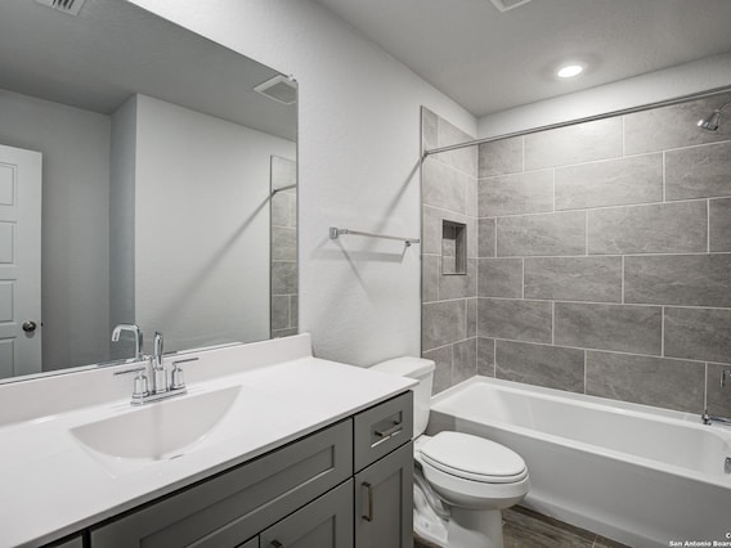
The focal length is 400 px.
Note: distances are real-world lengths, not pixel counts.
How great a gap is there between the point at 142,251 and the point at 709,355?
9.18 feet

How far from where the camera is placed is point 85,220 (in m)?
1.13

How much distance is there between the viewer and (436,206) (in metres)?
2.58

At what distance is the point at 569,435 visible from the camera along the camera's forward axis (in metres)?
2.47

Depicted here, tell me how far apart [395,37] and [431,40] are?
19 cm

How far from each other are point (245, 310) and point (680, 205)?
2.43m

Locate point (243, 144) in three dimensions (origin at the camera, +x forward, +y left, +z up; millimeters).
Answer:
(1510, 462, 492)

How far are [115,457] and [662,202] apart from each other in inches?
112

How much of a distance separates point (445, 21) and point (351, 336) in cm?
158

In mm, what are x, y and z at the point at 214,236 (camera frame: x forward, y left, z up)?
(1405, 534, 134)

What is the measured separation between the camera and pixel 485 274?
299cm

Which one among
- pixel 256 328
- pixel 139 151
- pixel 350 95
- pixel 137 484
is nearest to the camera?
pixel 137 484

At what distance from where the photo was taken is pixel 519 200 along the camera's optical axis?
2826mm

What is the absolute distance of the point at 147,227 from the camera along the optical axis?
124 cm

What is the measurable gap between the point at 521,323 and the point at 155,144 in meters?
2.49

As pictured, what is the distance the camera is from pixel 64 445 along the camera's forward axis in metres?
0.86

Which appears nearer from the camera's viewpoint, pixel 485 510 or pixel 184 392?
pixel 184 392

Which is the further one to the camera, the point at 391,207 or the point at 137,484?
the point at 391,207

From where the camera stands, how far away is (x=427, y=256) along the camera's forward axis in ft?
8.19

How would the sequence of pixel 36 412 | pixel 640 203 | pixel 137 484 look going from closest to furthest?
pixel 137 484
pixel 36 412
pixel 640 203

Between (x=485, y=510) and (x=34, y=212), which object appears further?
(x=485, y=510)

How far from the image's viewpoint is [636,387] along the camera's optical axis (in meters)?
2.39

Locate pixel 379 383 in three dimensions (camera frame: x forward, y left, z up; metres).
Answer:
(1.30, -0.05, -0.36)
